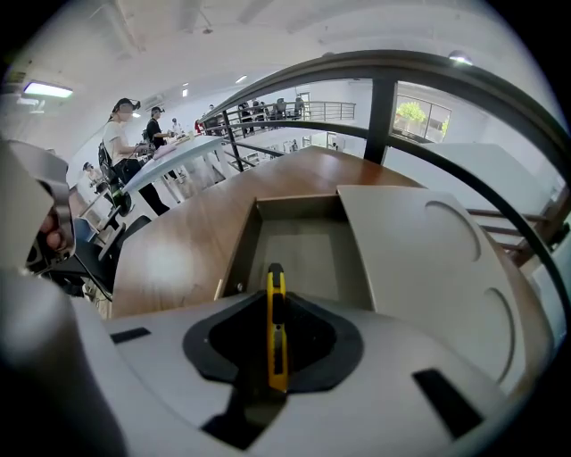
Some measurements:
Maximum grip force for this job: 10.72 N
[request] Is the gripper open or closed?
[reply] It looks closed, or nearly so, around a thin yellow and black tool.
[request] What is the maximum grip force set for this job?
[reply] 10.72 N
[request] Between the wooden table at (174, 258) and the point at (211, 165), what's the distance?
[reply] 3.54 metres
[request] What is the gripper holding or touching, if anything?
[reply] It seems to be holding a yellow and black utility knife.
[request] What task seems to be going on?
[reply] Putting a utility knife into or taking it out of a box
